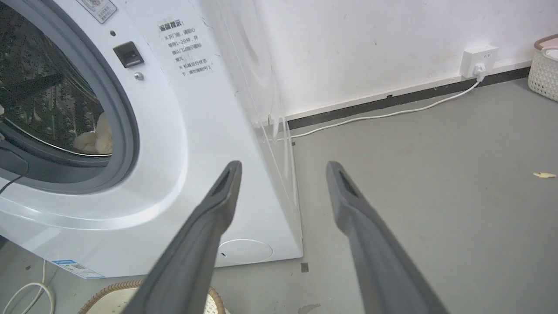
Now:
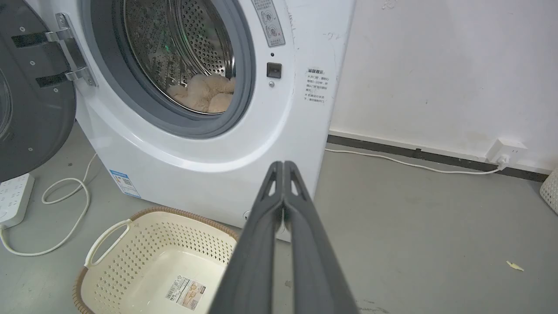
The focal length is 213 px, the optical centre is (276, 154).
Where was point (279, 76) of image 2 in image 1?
[141, 61]
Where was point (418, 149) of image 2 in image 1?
[389, 95]
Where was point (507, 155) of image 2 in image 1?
[481, 63]
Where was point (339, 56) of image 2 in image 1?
out of view
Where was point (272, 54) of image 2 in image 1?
[112, 33]
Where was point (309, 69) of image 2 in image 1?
[161, 27]
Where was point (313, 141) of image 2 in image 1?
[234, 127]
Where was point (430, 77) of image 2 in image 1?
[366, 15]
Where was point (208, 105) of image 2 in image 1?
hidden
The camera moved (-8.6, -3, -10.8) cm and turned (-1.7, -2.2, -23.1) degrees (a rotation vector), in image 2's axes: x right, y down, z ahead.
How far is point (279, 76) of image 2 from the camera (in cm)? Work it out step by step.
Same point in image 1: (141, 61)
Lens distortion: small
With the camera's turn undone = (141, 61) rotated by (1.7, 2.2, 23.1) degrees = (198, 11)
Parallax in x = 198 - 279 = -81 px
Pixels from centre = 198 - 276 = -78 px
Depth = (focal length * move right - pixels from centre * move ahead) / parallax = (213 * (-8.6) - (-78) * (-10.8)) / (-81) = (-1831.8 - 842.4) / (-81) = -2674.2 / (-81) = 33.0 cm
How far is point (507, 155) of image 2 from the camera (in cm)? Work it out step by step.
Same point in image 1: (481, 63)
Lens distortion: too large to triangulate
Depth by eye ~ 75.2 cm
